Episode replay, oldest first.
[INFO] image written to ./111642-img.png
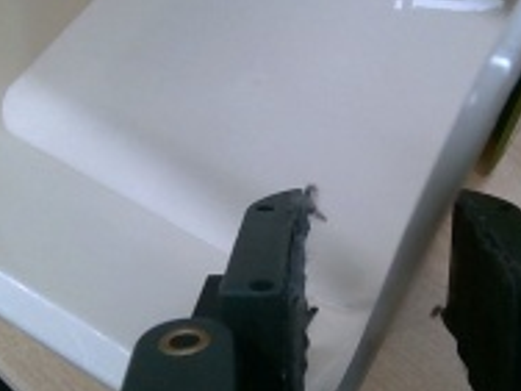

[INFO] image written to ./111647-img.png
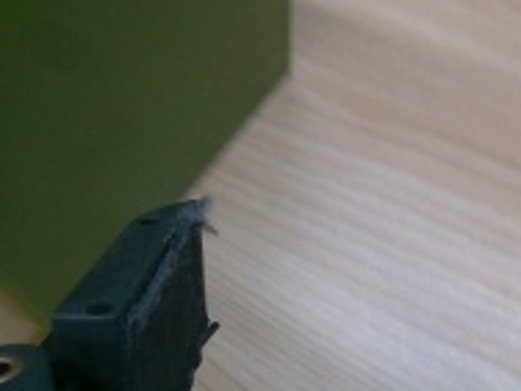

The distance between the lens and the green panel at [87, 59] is 14.7 centimetres.
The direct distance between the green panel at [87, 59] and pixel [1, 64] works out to 2.3 centimetres.
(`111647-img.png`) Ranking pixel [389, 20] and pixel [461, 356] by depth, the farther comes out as pixel [389, 20].
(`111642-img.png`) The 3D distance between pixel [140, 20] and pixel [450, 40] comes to 9.9 centimetres.
